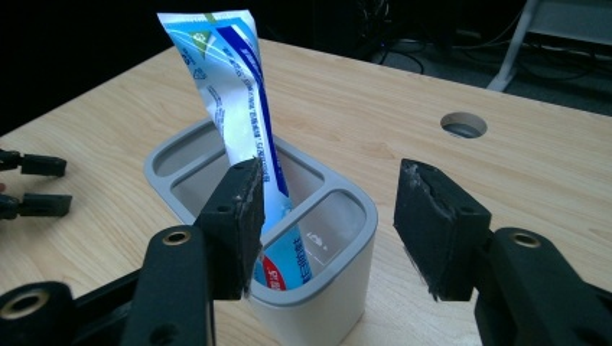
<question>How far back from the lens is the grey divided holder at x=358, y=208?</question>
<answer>16.4 centimeters.</answer>
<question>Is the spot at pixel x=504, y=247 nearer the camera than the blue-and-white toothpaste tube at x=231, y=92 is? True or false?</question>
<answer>True.</answer>
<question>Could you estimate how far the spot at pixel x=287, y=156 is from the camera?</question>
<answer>19.8 centimeters.</answer>
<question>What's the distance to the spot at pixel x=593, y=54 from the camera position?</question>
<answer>151.2 centimeters.</answer>
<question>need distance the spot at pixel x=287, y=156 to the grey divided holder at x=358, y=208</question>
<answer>5.9 centimeters.</answer>
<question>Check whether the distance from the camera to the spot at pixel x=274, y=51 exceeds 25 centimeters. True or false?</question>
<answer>True.</answer>
